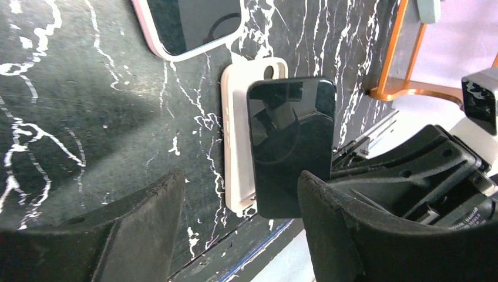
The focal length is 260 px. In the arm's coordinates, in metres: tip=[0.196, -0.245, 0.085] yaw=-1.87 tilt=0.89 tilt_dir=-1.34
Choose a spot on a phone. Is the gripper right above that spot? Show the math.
Phone: at (187, 26)
Where the gripper would land: (174, 138)
Gap right in the picture: about 0.013 m
Gap up in the picture: about 0.077 m
Picture right, in the arm's axes = (cos(yaw), sin(yaw)) = (cos(-1.87), sin(-1.87)) = (-0.295, -0.956)
Picture up, in the arm's axes = (-sin(yaw), cos(yaw)) = (0.956, -0.295)
Move = gap right * picture right + gap up * picture up = 0.013 * (-0.295, -0.956) + 0.077 * (0.956, -0.295) = (0.070, -0.035) m
New position = tip + move = (0.196, -0.245) + (0.070, -0.035) = (0.266, -0.280) m
Length of the move = sqrt(0.070^2 + (-0.035)^2) = 0.078 m
Lined up (within 0.02 m)? 0.078 >= 0.02, so no
